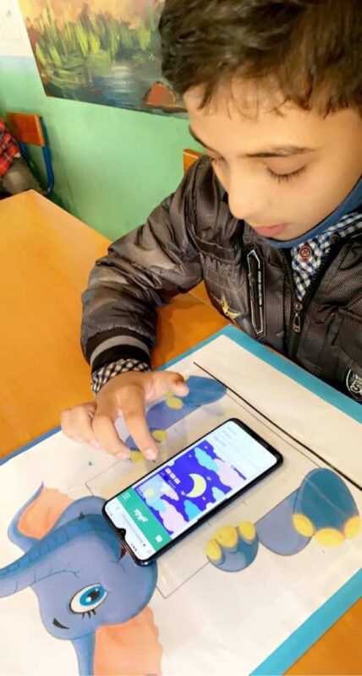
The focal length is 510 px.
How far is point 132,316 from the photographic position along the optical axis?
62 cm

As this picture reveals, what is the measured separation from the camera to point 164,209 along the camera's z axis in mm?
688

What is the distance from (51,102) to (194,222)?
37.9 inches

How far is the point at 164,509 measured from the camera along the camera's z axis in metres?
0.41

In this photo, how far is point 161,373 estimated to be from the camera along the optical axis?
511 mm

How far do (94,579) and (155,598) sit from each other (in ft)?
0.17

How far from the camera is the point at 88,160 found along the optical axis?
1362 mm

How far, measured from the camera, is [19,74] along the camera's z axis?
1.51m

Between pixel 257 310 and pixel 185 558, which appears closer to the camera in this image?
pixel 185 558

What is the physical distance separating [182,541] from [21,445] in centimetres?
20

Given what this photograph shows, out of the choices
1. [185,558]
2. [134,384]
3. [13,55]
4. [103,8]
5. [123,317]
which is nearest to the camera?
[185,558]

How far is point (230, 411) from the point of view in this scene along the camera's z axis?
490 millimetres

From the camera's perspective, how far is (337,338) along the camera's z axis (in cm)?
55

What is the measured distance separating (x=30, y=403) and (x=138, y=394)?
14 cm

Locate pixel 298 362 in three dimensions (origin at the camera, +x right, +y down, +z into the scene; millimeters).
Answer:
(142, 30, 610)

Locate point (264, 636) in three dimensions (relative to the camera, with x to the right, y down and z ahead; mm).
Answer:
(55, 196, 333)

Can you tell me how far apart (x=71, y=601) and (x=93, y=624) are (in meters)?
0.02

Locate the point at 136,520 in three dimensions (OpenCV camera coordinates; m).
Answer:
(-0.04, 0.15, 0.41)

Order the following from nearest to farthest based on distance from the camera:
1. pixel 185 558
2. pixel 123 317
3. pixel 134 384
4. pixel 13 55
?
1. pixel 185 558
2. pixel 134 384
3. pixel 123 317
4. pixel 13 55

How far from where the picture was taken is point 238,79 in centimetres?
36

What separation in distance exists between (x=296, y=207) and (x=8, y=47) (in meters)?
1.39

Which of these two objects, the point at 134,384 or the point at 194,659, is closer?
the point at 194,659

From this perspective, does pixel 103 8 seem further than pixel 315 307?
Yes
